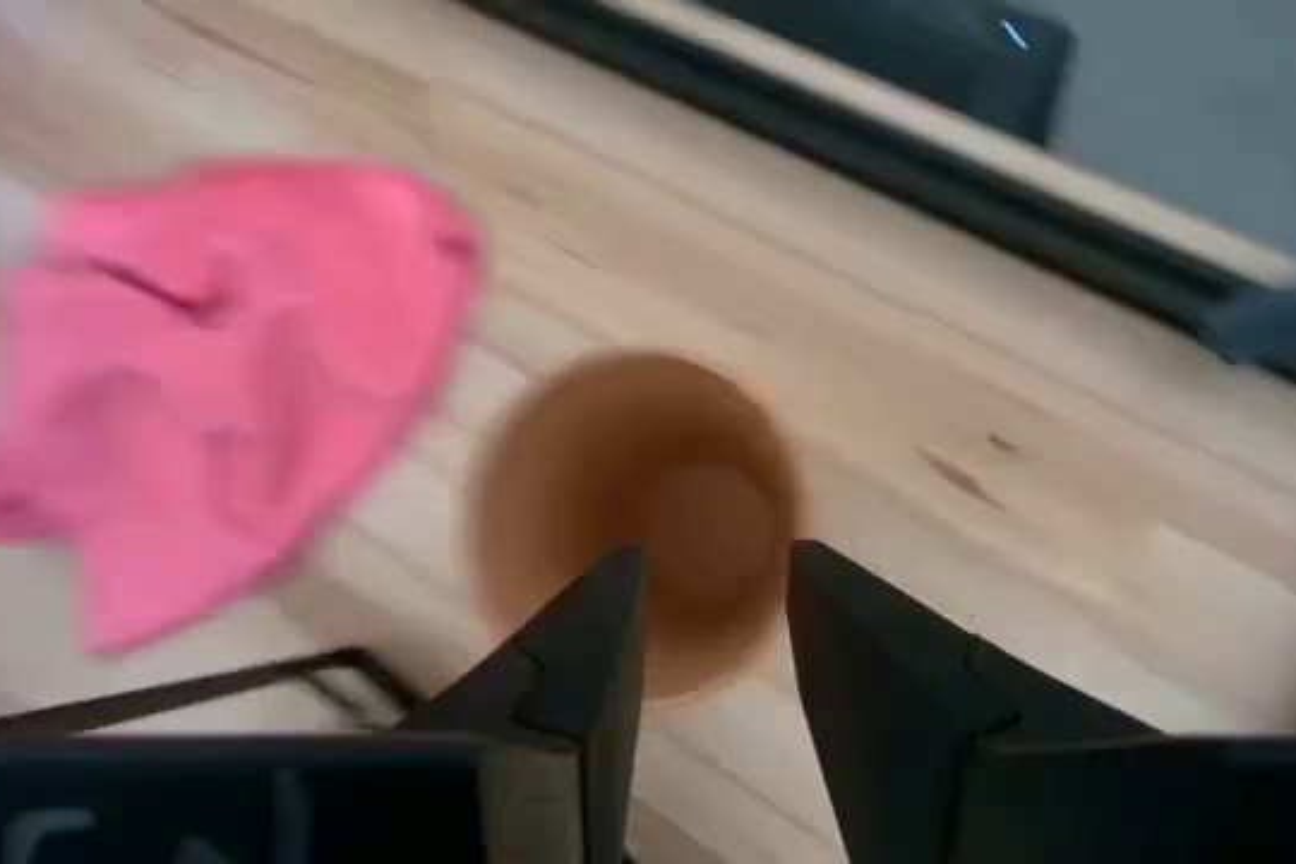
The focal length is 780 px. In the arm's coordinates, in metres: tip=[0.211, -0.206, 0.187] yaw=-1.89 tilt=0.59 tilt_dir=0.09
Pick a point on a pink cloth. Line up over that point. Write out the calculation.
Pink cloth: pixel (207, 373)
Where the gripper would land: (814, 574)
Error right in the image ≈ -0.252 m
Error up in the image ≈ 0.083 m
Image right, in the arm's axes = (cos(yaw), sin(yaw)) = (cos(-1.89), sin(-1.89)) = (-0.314, -0.949)
Image up, in the arm's axes = (-sin(yaw), cos(yaw)) = (0.949, -0.314)
Move = error right × image right + error up × image up = -0.252 × (-0.314, -0.949) + 0.083 × (0.949, -0.314) = (0.158, 0.213) m
Goal = tip + move = (0.211, -0.206) + (0.158, 0.213) = (0.369, 0.007) m
Distance to move = √(0.158² + 0.213²) = 0.265 m
Already lined up (within 0.02 m)? 0.265 ≥ 0.02, so no
